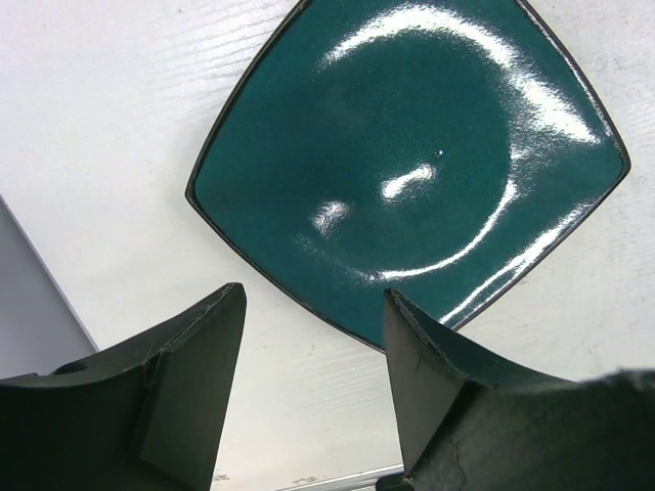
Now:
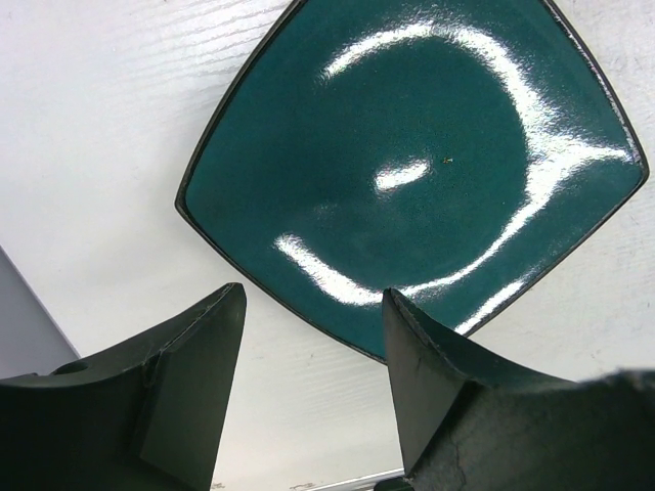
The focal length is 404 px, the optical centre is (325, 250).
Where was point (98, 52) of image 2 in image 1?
[120, 58]
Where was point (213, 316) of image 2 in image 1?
on the gripper
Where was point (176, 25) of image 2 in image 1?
[189, 32]
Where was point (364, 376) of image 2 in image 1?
[366, 368]
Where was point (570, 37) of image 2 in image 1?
[547, 38]
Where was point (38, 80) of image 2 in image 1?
[66, 83]
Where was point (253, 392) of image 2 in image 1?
[257, 381]
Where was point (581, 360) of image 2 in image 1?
[579, 355]
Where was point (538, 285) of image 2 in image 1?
[532, 278]
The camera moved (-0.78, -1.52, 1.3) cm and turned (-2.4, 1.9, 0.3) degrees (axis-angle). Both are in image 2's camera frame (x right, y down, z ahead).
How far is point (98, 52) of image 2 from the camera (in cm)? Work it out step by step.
Same point in image 1: (120, 58)
Lens distortion: small
Without the rotation = (120, 58) rotated by (2.4, -1.9, -0.3) degrees = (97, 34)
Parallax in y = 34 - 52 = -18 px
Pixels from centre = 34 - 250 = -216 px
Depth = (focal length * move down - pixels from centre * move ahead) / parallax = (404 * (-1.52) - (-216) * 1.3) / (-18) = (-614.08 - (-280.8)) / (-18) = -333.28 / (-18) = 18.5 cm
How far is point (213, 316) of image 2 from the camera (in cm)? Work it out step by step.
Same point in image 1: it moves with the camera, so can't triangulate
Depth by eye ≈ 11.3 cm
